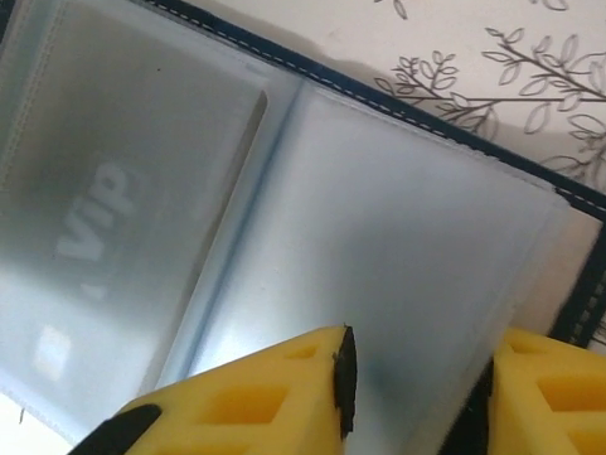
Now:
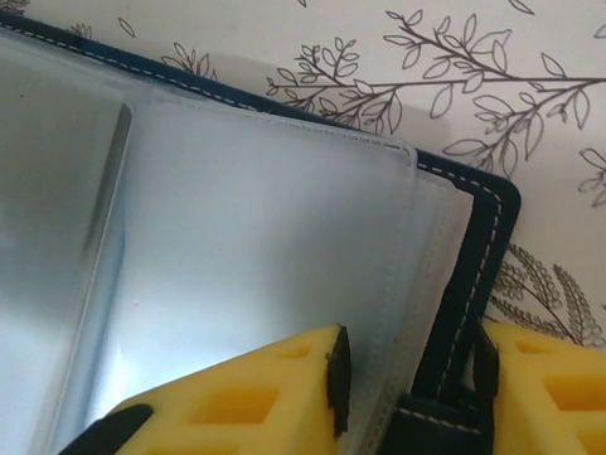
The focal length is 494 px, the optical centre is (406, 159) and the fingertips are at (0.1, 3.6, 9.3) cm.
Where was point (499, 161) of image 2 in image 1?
[592, 179]
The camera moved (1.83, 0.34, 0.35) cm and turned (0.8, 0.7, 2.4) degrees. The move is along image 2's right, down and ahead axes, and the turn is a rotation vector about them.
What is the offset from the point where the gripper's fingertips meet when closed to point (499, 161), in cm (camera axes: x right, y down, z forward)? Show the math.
In image 1: (592, 179)
Lens distortion: small
Without the rotation = (592, 179) rotated by (-0.8, -0.7, -2.4) degrees = (586, 178)
Shift in x = 586 - 499 = 87 px
Pixels from centre = 586 - 406 = 180 px
Depth = (focal length · move right - pixels from centre · move ahead) / shift = (494 · 1.83 - 180 · 0.35) / 87 = (904.02 - 63) / 87 = 841.02 / 87 = 9.7 cm
Right of the camera = (x - centre x) · depth / focal length = (499 - 406) · 9.7 / 494 = 1.8 cm
Down from the camera = (y - centre y) · depth / focal length = (161 - 159) · 9.7 / 494 = 0.0 cm
From the fingertips = (right, down, depth) - fingertips = (1.8, 0.0, 9.7) - (0.1, 3.6, 9.3) = (1.7, -3.6, 0.4) cm
If I closed now, would that point be between the fingertips? no
